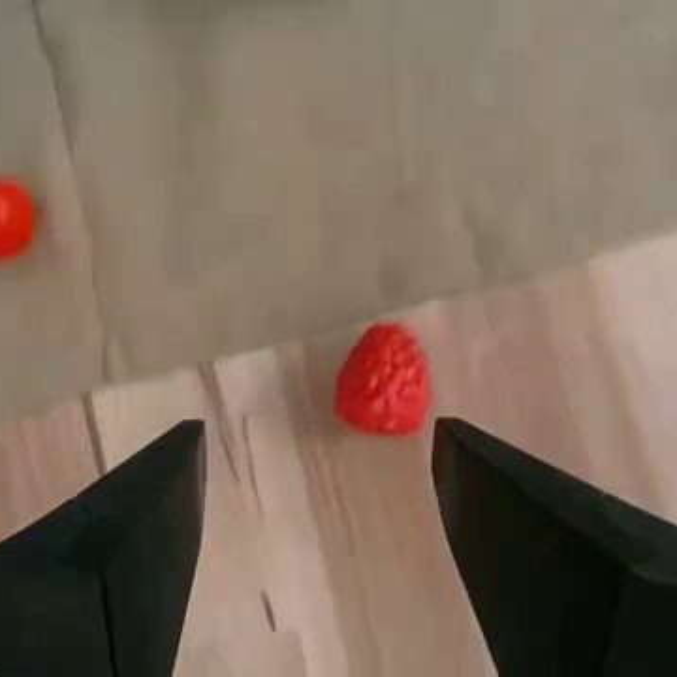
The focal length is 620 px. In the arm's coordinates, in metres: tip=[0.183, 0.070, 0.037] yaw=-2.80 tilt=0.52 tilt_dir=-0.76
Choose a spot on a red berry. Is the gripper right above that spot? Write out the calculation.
Red berry: at (384, 395)
Going straight down, the gripper lands at: (353, 433)
Error right in the image ≈ 0.007 m
Error up in the image ≈ 0.009 m
Image right, in the arm's axes = (cos(yaw), sin(yaw)) = (cos(-2.80), sin(-2.80)) = (-0.942, -0.335)
Image up, in the arm's axes = (-sin(yaw), cos(yaw)) = (0.335, -0.942)
Move = error right · image right + error up · image up = 0.007 · (-0.942, -0.335) + 0.009 · (0.335, -0.942) = (-0.004, -0.011) m
New position = tip + move = (0.183, 0.070) + (-0.004, -0.011) = (0.179, 0.059) m
Distance to move = √((-0.004)² + (-0.011)²) = 0.012 m
Lined up (within 0.02 m)? 0.012 < 0.02, so yes
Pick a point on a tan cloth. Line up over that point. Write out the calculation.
Tan cloth: at (352, 157)
Going straight down, the gripper lands at: (353, 433)
Error right in the image ≈ -0.001 m
Error up in the image ≈ 0.075 m
Image right, in the arm's axes = (cos(yaw), sin(yaw)) = (cos(-2.80), sin(-2.80)) = (-0.942, -0.335)
Image up, in the arm's axes = (-sin(yaw), cos(yaw)) = (0.335, -0.942)
Move = error right · image right + error up · image up = -0.001 · (-0.942, -0.335) + 0.075 · (0.335, -0.942) = (0.026, -0.070) m
New position = tip + move = (0.183, 0.070) + (0.026, -0.070) = (0.209, 0.000) m
Distance to move = √(0.026² + (-0.070)²) = 0.075 m
Lined up to begin with (within 0.02 m)? 0.075 ≥ 0.02, so no
